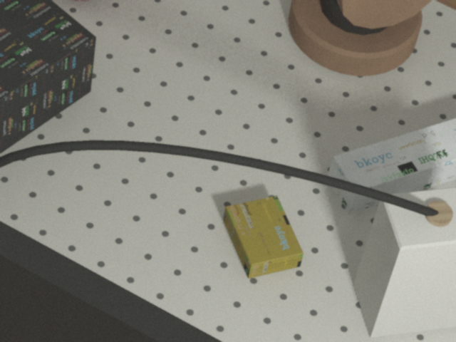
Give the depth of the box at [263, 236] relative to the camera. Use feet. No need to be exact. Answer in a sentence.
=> From the look of it, the box at [263, 236] is 6 feet from the camera.
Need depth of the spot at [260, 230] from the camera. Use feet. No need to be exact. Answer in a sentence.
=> The distance between the lens and the spot at [260, 230] is 6 feet.
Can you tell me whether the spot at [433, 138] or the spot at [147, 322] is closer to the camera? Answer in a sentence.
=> Comparing how far the spot at [433, 138] and the spot at [147, 322] are from the camera, the nearer is the spot at [147, 322].
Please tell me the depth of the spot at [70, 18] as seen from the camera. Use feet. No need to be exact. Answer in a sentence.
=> The spot at [70, 18] lies at roughly 6 feet from the camera.
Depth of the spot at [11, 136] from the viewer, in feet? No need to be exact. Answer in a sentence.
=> The range from the camera to the spot at [11, 136] is 6 feet.
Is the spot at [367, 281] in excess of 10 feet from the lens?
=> No
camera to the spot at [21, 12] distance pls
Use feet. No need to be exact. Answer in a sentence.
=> In this image, the depth of the spot at [21, 12] is roughly 6 feet.
